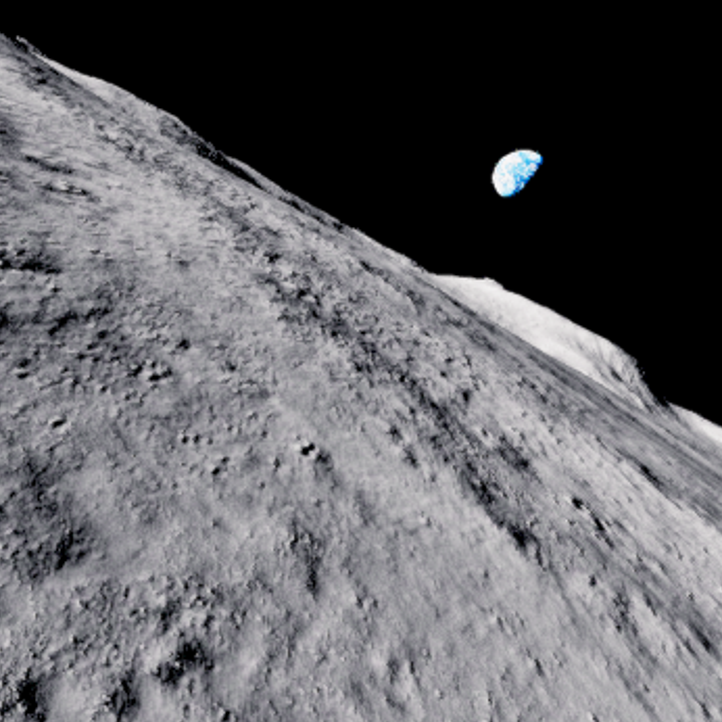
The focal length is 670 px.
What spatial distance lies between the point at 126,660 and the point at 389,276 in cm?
5718

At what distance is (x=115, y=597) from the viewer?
10.4 m

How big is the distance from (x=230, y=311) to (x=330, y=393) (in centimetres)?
506

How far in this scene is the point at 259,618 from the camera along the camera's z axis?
11.5m

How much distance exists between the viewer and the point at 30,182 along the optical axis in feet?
84.5

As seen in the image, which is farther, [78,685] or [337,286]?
[337,286]

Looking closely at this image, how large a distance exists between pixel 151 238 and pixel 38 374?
1438 cm

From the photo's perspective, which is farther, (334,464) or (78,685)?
(334,464)

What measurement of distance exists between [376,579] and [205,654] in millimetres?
4389

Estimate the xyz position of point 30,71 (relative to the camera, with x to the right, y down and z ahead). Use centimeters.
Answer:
(-3135, -2793, 6432)

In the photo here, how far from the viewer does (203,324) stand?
21647 millimetres

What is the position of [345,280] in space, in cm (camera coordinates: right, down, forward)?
(-89, -566, 4549)

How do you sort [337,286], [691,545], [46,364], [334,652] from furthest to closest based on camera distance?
[337,286], [691,545], [46,364], [334,652]

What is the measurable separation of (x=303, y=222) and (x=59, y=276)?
53.3 m

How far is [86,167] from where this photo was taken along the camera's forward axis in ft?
112

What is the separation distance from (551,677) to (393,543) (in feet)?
13.3

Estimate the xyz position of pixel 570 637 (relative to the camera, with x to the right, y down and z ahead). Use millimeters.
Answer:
(4778, 6028, 15702)

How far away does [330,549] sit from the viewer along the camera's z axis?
1409 cm

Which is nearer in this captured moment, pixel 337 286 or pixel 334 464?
pixel 334 464

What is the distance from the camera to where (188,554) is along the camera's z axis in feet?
39.2

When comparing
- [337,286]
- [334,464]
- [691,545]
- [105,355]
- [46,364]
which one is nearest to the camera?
[46,364]

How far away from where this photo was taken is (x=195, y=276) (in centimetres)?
2596

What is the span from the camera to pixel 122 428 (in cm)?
1412
